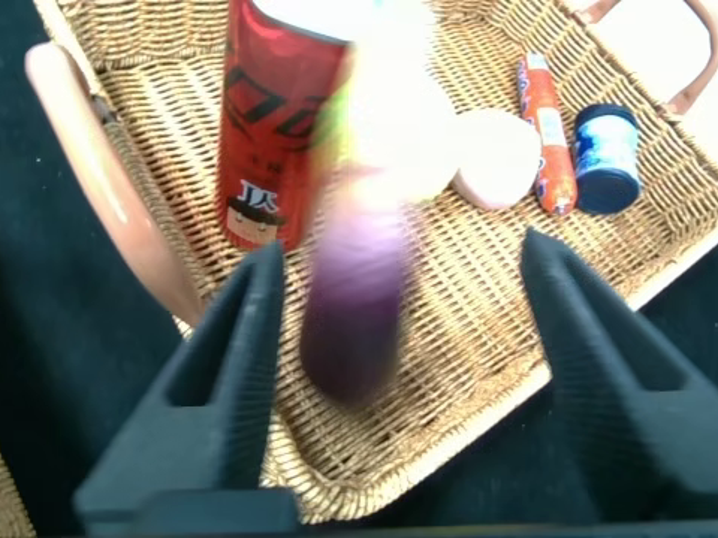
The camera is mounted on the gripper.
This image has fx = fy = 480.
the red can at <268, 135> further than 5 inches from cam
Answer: Yep.
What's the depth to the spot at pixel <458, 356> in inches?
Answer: 11.1 inches.
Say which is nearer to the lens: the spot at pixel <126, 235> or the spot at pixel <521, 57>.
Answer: The spot at pixel <126, 235>.
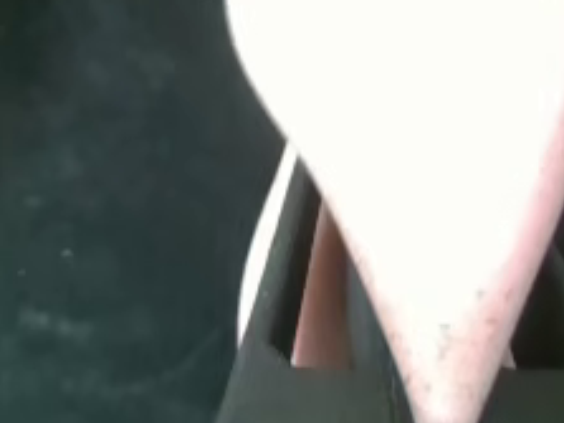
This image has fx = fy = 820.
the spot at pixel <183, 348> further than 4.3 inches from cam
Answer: Yep.
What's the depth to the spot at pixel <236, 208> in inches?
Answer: 5.9 inches.
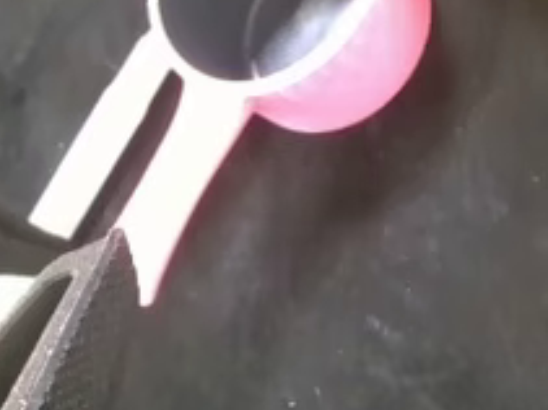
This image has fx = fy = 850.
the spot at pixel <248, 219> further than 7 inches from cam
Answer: Yep.
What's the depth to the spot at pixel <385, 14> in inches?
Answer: 10.8 inches.
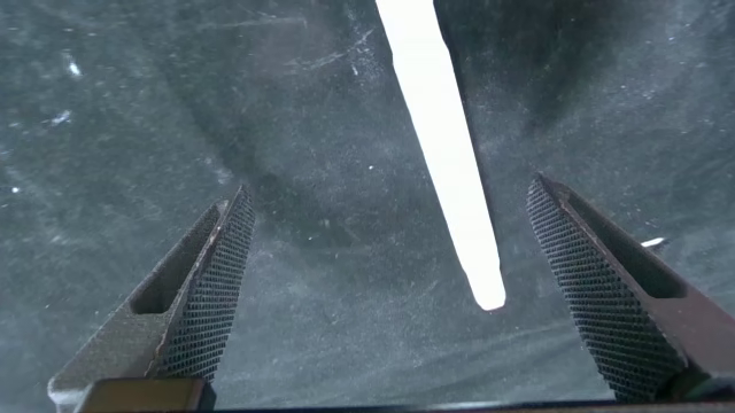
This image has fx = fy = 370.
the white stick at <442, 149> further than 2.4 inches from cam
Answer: Yep.
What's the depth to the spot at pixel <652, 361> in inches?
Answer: 2.7 inches.
